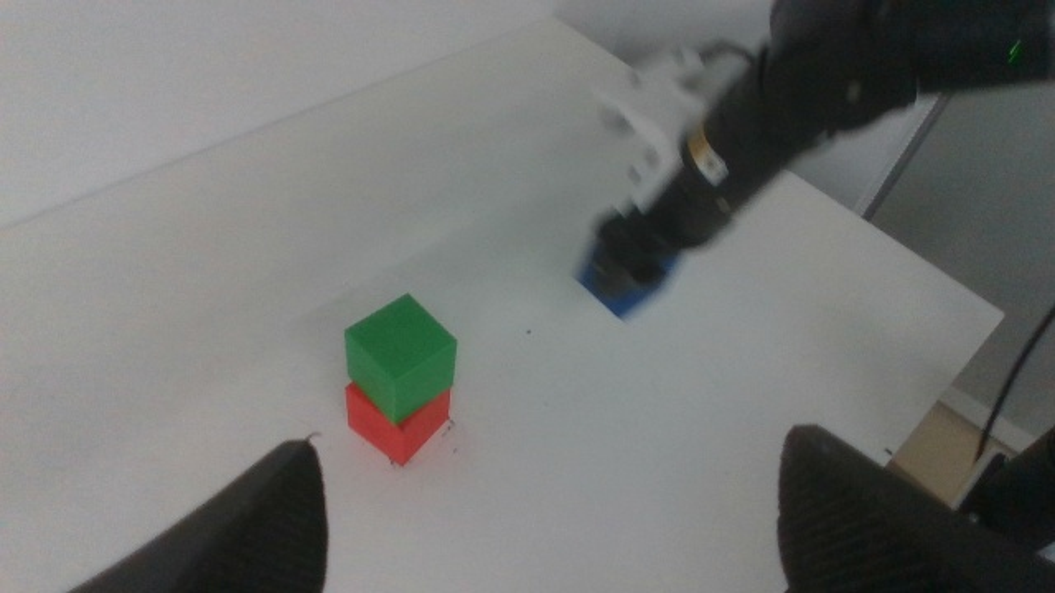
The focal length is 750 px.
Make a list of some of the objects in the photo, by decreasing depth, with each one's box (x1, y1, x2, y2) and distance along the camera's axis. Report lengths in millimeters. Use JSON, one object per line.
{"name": "red cube", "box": [346, 382, 450, 466], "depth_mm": 487}
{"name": "green cube", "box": [345, 295, 457, 423], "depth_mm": 440}

